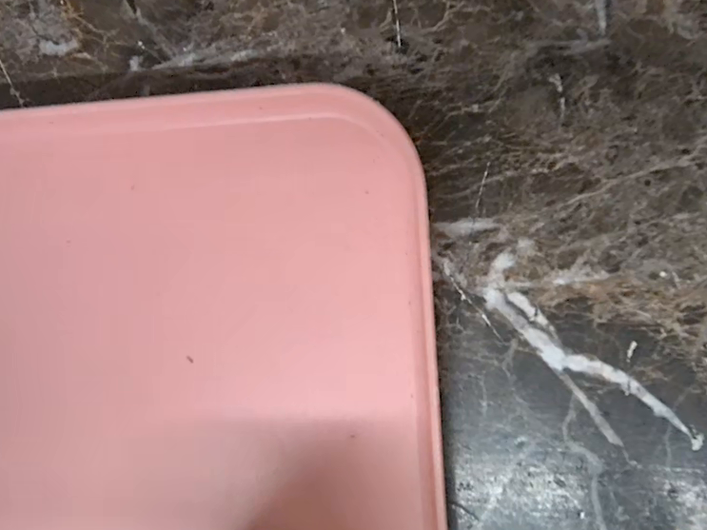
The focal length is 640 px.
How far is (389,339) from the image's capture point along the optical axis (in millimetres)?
218

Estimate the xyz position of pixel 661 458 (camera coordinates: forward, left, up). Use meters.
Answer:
(0.204, -0.100, -0.058)

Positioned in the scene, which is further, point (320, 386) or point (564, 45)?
point (320, 386)

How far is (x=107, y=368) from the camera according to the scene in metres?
0.248

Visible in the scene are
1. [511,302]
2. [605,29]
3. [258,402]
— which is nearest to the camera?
[605,29]

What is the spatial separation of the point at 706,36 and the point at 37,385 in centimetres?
25.9

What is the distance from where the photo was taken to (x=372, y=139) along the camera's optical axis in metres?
0.207

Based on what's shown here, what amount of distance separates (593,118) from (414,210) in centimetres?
6.2

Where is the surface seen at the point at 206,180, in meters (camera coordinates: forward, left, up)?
(0.225, 0.049, 0.028)

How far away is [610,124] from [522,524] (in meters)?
0.128

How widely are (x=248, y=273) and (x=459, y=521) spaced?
10.7cm

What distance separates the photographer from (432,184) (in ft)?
0.688

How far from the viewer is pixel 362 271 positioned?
216mm

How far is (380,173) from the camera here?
0.210m

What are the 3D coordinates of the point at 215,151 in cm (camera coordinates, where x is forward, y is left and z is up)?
(22.3, 4.6, 3.7)

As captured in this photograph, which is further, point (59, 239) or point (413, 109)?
point (59, 239)

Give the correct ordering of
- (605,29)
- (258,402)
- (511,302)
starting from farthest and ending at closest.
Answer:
1. (258,402)
2. (511,302)
3. (605,29)

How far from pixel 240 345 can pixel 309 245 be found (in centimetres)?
4.3

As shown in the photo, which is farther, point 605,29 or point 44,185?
point 44,185

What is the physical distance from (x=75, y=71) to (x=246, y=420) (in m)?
0.132

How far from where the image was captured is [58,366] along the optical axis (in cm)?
25.3

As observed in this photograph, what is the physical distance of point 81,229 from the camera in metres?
0.241

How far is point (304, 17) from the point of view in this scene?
21.2 centimetres
